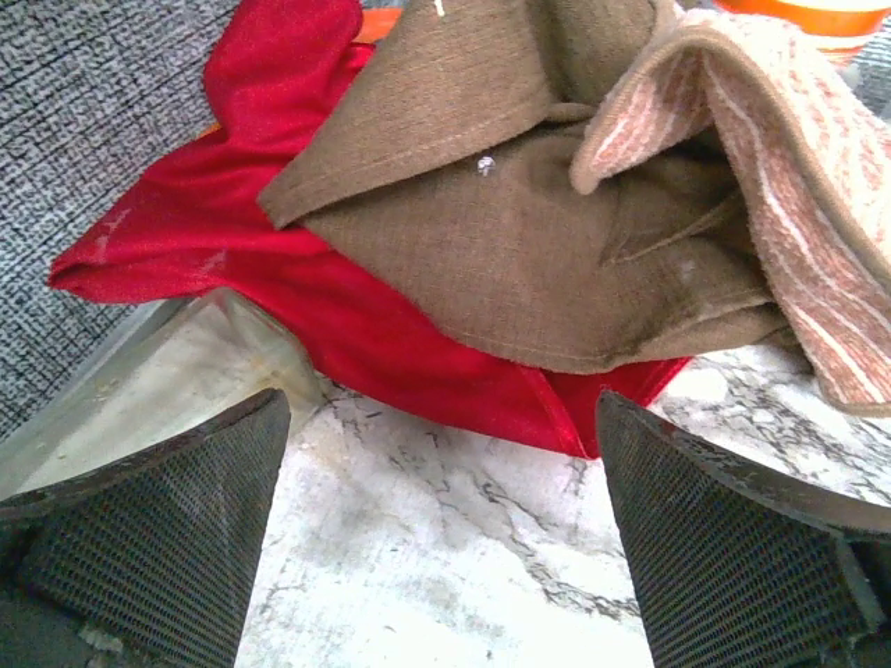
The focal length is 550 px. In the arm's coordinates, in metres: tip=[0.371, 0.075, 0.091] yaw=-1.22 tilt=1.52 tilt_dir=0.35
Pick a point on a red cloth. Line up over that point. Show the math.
Red cloth: pixel (187, 233)
Going straight down, the gripper lands at: (423, 509)
Error right in the image ≈ -0.112 m
Error up in the image ≈ 0.113 m
Image right, in the arm's axes = (cos(yaw), sin(yaw)) = (cos(-1.22), sin(-1.22)) = (0.344, -0.939)
Image up, in the arm's axes = (-sin(yaw), cos(yaw)) = (0.939, 0.344)
Move = error right × image right + error up × image up = -0.112 × (0.344, -0.939) + 0.113 × (0.939, 0.344) = (0.068, 0.144) m
New position = tip + move = (0.371, 0.075) + (0.068, 0.144) = (0.439, 0.219) m
Length of the move = √(0.068² + 0.144²) = 0.159 m
Lined up already (within 0.02 m)? 0.159 ≥ 0.02, so no
